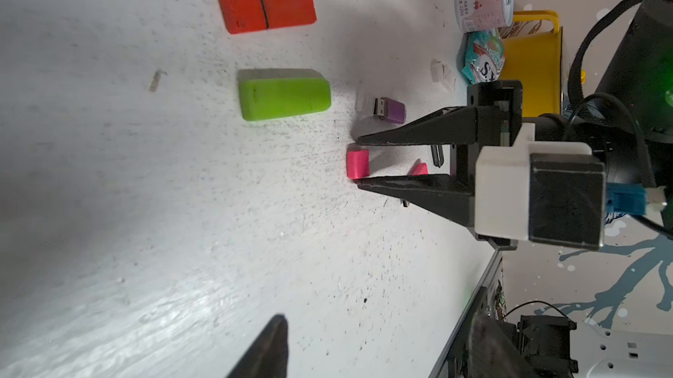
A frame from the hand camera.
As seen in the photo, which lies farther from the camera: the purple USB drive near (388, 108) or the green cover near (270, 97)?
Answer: purple USB drive
